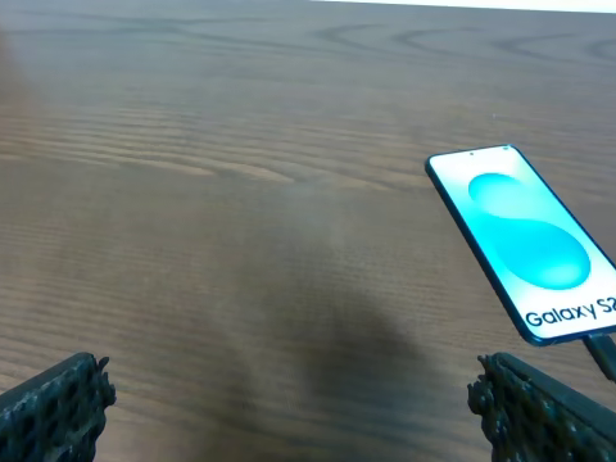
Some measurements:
After going 0.3 m forward, am I still short of the phone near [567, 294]? No.
Need to know: does aligning with the phone require a leftward move of the jaws? No.
